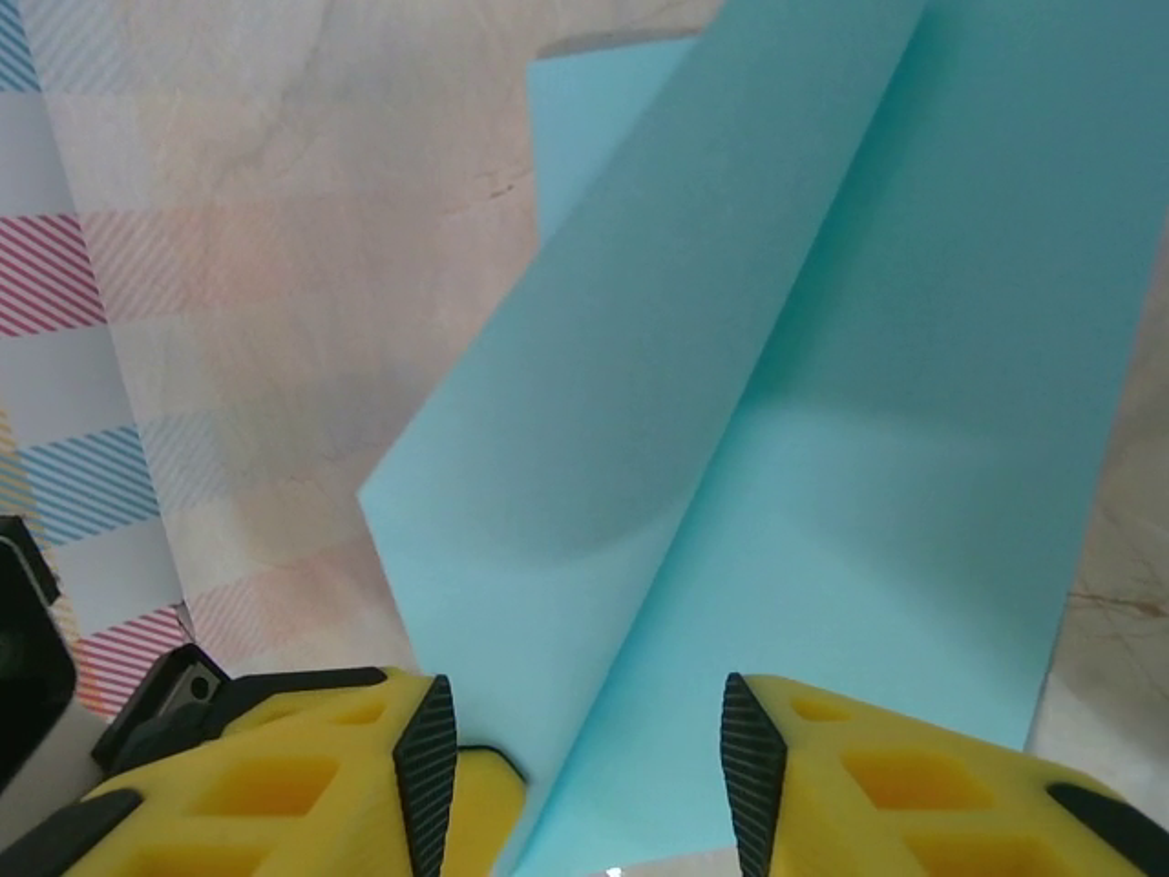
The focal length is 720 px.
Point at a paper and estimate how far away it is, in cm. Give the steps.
Pixel: (874, 549)
Endpoints: (747, 394), (1079, 553)
Apparent size = sqrt((1079 - 747)^2 + (553 - 394)^2) = 368 px
Physical size: about 4.9 cm
Depth = focal length * physical size / apparent size = 720 * 4.9 / 368 = 9.6 cm
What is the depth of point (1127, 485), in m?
0.080
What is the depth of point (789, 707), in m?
0.079
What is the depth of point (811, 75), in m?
0.091
